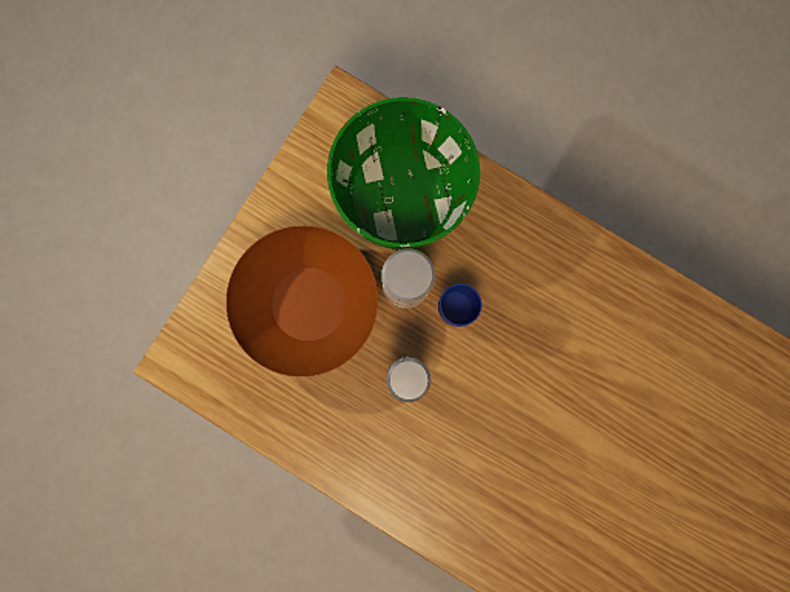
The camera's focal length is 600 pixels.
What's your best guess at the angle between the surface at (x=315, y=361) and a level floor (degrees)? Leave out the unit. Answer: 54
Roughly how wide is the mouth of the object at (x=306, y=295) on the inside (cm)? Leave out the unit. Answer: 19.7
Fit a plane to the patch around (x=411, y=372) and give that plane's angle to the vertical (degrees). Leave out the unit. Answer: 90
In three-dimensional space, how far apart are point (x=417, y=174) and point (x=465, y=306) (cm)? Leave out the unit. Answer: 20.2
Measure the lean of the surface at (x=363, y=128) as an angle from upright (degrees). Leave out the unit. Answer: 8
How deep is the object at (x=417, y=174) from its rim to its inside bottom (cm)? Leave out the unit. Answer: 10.6
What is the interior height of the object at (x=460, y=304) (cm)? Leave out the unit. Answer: 6.1
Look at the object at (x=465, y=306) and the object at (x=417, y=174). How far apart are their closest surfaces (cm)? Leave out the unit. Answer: 6.1
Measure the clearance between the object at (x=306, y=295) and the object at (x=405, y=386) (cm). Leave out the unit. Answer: 4.4
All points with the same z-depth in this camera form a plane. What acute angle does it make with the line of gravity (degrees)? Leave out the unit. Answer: 85
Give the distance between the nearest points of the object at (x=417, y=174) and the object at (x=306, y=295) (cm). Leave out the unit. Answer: 1.4
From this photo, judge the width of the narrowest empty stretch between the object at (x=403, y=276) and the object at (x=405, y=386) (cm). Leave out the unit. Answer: 6.8
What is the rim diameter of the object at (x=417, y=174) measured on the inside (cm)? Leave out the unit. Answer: 18.5
